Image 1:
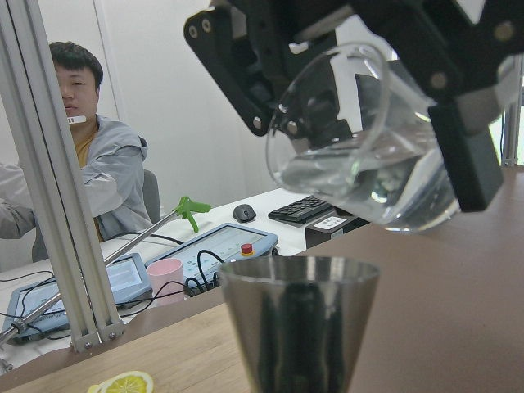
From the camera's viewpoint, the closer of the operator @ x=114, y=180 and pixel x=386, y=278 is pixel x=386, y=278.
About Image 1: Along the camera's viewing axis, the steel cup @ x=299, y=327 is 0.13 m out.
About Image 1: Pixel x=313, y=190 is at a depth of 0.16 m.
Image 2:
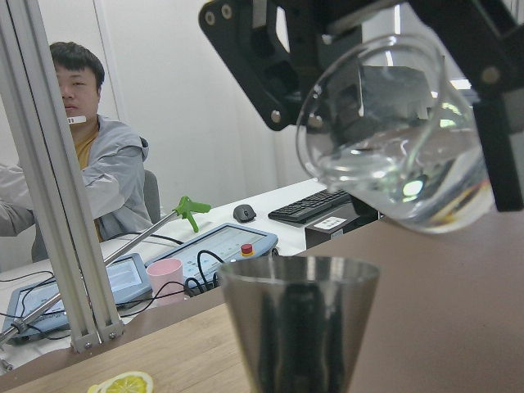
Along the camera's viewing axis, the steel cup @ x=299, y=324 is 0.13 m out.
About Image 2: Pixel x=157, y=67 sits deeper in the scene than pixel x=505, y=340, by 1.95 m.
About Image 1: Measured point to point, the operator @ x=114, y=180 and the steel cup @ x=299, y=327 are 1.18 m apart.
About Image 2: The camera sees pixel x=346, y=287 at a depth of 0.12 m.
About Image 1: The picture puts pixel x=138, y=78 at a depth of 2.36 m.
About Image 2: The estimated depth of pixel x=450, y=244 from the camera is 0.72 m.
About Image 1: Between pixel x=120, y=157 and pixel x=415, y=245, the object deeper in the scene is pixel x=120, y=157.
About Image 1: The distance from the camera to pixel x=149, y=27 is 2.35 m.
